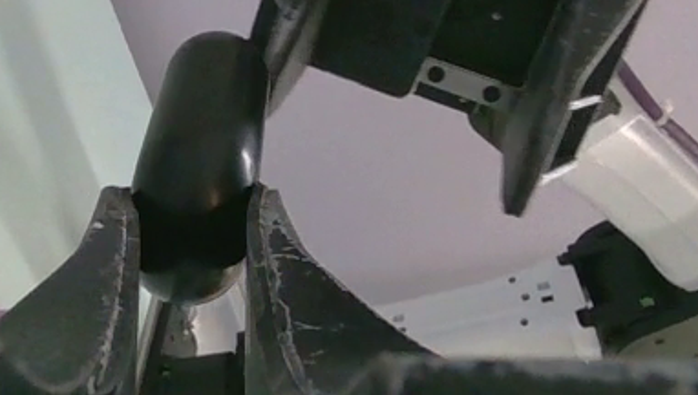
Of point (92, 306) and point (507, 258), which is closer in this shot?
point (92, 306)

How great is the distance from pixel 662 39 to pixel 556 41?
658mm

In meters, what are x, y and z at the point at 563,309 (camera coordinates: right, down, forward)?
(0.144, 0.075, 0.586)

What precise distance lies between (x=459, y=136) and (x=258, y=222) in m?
0.786

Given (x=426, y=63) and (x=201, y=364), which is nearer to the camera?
(x=426, y=63)

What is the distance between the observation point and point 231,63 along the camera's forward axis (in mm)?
162

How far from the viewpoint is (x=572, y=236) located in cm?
97.7

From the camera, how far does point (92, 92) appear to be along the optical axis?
639mm

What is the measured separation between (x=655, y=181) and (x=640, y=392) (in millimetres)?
445

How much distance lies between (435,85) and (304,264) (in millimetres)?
178

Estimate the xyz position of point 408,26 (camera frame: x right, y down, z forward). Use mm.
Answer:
(19, -58, 267)

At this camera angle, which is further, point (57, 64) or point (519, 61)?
point (57, 64)

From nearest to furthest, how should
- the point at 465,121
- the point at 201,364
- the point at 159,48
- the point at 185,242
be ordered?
1. the point at 185,242
2. the point at 201,364
3. the point at 159,48
4. the point at 465,121

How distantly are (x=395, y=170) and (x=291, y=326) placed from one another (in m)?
0.831

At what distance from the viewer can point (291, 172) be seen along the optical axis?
910mm

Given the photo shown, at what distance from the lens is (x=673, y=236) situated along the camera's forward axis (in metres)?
0.494

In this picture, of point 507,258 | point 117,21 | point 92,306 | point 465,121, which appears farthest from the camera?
point 507,258

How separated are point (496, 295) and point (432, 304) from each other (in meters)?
0.050

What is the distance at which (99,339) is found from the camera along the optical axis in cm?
7.8

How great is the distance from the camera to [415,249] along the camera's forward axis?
980mm

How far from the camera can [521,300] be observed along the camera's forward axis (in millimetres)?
602

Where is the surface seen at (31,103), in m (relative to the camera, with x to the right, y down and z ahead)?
(-0.223, -0.065, 0.523)

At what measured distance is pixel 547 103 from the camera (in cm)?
21.6
